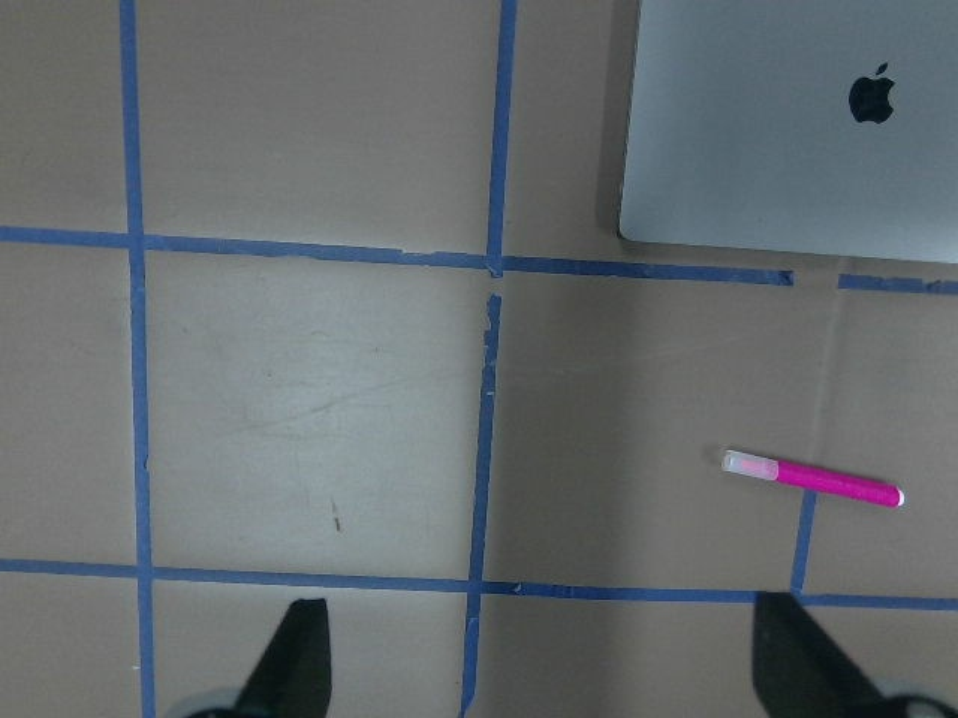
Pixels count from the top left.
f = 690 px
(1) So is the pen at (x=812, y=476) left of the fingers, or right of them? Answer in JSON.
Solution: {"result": "right"}
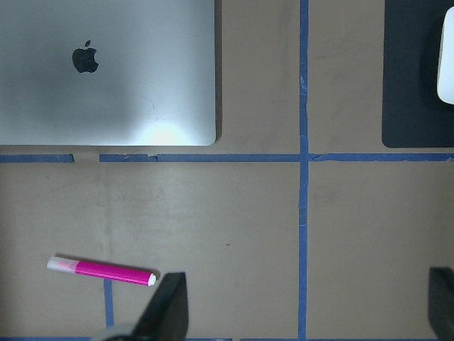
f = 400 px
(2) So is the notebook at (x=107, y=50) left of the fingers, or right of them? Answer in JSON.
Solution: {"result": "left"}
